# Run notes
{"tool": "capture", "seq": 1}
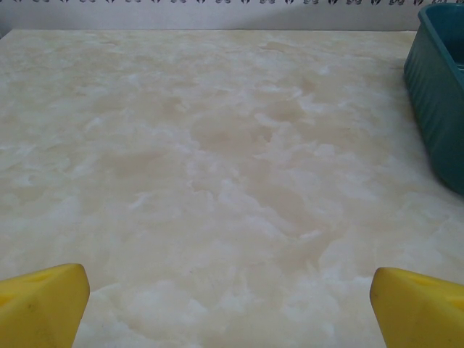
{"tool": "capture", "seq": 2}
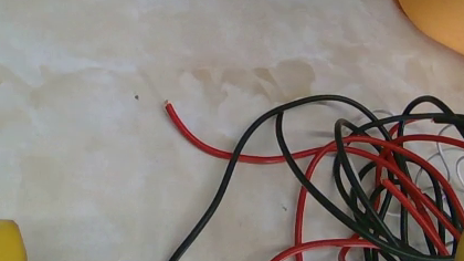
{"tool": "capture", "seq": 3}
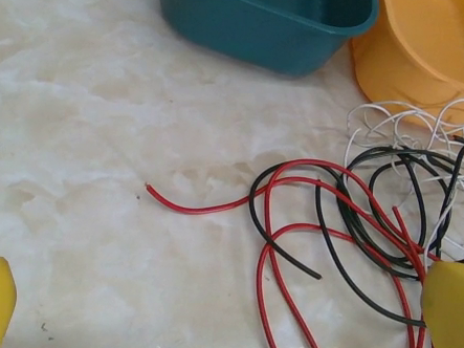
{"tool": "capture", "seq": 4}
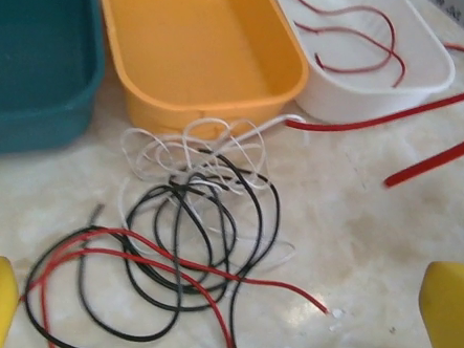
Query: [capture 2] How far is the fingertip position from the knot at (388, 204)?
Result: 16.1 cm
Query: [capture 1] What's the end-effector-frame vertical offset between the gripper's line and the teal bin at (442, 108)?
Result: up 2.5 cm
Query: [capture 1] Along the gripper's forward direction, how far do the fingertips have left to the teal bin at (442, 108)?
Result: 14.4 cm
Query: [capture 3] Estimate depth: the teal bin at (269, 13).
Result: 26.0 cm
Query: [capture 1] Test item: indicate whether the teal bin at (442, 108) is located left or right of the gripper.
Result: right
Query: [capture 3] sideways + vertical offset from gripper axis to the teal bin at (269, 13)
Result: right 3.2 cm; up 2.4 cm
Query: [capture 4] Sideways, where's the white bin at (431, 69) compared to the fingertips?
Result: right 21.8 cm
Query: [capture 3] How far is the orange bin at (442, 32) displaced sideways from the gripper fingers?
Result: right 23.4 cm
